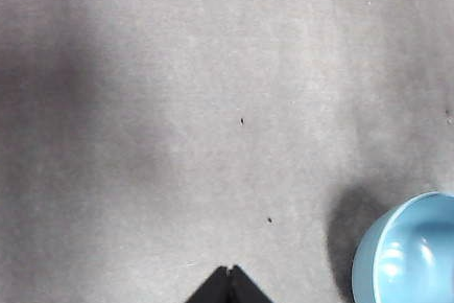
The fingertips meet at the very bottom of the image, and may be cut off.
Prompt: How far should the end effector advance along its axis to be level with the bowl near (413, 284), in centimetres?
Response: Still 20.6 cm.

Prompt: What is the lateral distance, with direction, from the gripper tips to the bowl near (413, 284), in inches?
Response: Maybe 5.5 in to the right.

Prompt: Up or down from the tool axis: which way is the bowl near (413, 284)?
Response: Go down.

